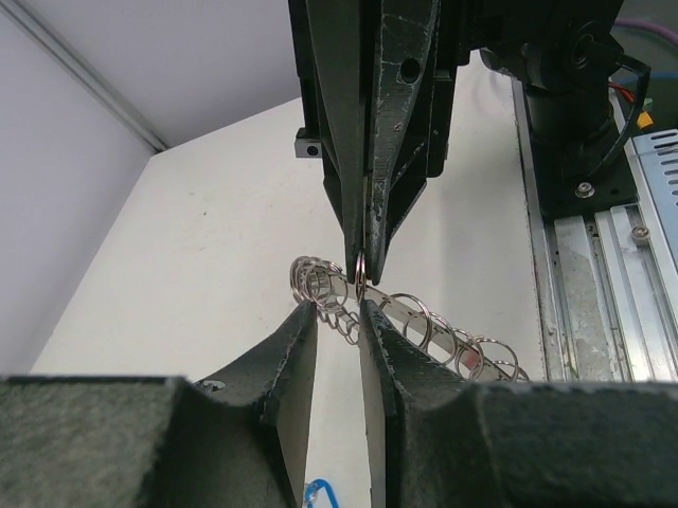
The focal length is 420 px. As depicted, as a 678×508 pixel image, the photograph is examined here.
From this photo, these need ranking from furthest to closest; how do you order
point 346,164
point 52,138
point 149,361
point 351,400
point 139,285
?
point 52,138, point 139,285, point 149,361, point 351,400, point 346,164

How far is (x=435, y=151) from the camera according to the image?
0.662 feet

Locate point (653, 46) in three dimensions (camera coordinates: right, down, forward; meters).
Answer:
(0.304, -0.206, 0.399)

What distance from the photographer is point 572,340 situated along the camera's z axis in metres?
0.292

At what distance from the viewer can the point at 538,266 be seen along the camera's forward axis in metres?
0.333

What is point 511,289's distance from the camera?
0.331 meters

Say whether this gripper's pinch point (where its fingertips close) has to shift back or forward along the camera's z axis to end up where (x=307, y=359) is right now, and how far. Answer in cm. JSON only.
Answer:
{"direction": "back", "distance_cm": 3.3}

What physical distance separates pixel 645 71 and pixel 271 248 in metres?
0.388

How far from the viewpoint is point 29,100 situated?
27.22 inches

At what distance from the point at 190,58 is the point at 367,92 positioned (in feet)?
2.282

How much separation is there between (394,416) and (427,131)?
0.154m

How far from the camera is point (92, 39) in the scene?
0.726 metres

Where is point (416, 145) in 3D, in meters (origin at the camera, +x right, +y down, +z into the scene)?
(0.035, -0.051, 0.187)

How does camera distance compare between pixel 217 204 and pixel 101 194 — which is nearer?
pixel 217 204

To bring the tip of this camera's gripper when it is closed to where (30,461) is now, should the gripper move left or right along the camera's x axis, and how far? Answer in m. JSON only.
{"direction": "left", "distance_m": 0.023}

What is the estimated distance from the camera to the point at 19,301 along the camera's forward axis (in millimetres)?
630

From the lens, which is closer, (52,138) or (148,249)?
(148,249)

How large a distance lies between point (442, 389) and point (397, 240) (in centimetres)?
34.9

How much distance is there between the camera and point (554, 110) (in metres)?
0.344

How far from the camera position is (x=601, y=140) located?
357 mm

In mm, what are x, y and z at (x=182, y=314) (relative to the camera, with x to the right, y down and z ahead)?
(-194, 70, 513)

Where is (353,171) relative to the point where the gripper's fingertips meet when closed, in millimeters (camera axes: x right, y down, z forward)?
(5, -50, 6)

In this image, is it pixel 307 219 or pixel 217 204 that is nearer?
pixel 307 219

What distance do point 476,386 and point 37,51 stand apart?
3.096 ft

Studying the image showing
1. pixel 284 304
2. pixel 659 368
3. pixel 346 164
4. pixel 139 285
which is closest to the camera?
pixel 346 164

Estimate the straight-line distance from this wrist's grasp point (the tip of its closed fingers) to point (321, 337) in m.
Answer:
0.251

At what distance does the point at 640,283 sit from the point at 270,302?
33.2 cm
